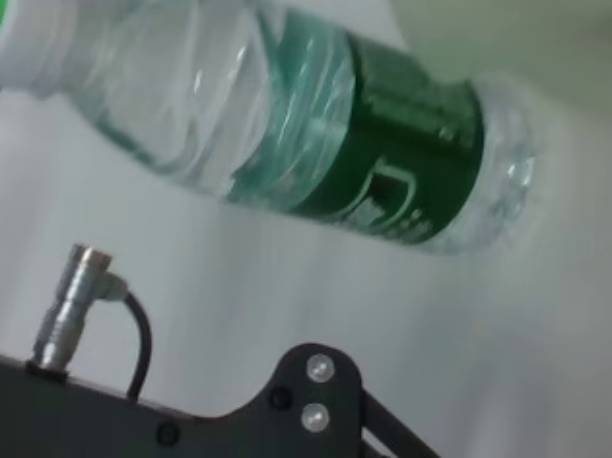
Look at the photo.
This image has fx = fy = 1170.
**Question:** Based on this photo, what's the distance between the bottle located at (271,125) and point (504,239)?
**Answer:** around 10.4 cm

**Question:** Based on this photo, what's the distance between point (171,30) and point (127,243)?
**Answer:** around 29.6 cm

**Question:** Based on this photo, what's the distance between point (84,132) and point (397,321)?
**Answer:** around 30.2 cm

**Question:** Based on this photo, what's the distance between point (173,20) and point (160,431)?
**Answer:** around 12.1 cm

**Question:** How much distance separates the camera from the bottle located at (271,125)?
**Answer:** around 32.0 cm

